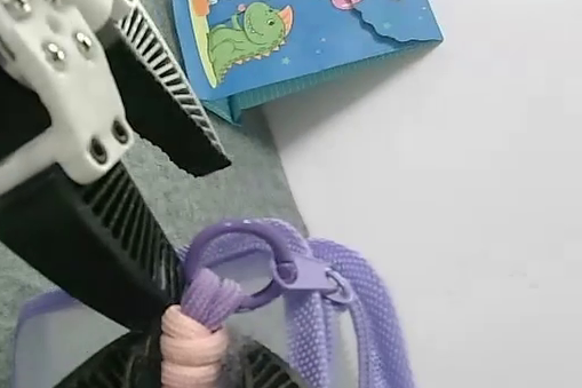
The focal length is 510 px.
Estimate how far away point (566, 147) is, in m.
0.451
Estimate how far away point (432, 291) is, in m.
0.514
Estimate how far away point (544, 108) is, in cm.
46.5
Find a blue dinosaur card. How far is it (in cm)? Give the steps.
Pixel: (265, 33)
Edge pixels: (180, 44), (417, 44)
Size in the image = 417 - 180 = 237 px
True size ≈ 25.3 cm
Depth = focal length * true size / size in the image = 510 * 25.3 / 237 = 54.4 cm
